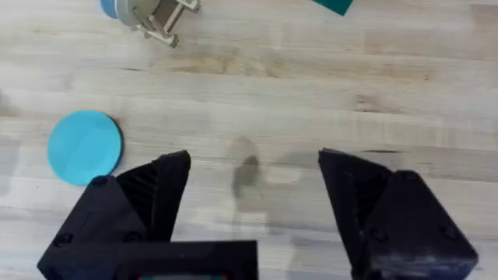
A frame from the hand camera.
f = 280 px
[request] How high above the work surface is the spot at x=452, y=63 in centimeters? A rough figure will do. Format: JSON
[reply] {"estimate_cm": 0}
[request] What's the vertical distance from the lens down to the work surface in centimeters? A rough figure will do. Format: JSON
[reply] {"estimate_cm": 43}
